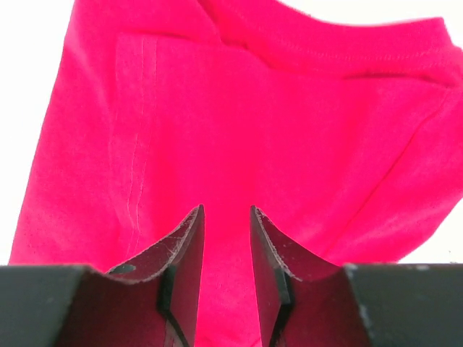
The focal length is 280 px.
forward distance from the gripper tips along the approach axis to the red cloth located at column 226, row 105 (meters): 0.063
